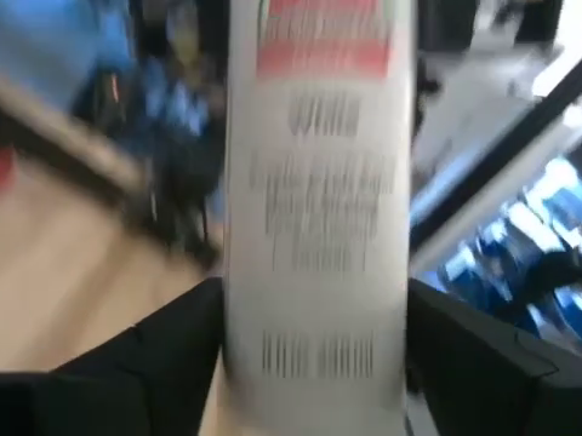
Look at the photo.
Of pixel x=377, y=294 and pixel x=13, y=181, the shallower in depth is pixel x=377, y=294.
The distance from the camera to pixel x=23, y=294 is 41.8 cm.
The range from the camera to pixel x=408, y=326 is 10.1 cm.
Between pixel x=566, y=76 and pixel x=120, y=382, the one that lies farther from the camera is pixel x=566, y=76.
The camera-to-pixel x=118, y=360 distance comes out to 6.0 cm.
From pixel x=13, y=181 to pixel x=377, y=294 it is 61.5 cm.
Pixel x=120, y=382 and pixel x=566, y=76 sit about 69.1 cm from each other.
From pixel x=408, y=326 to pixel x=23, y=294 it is 45.5 cm.
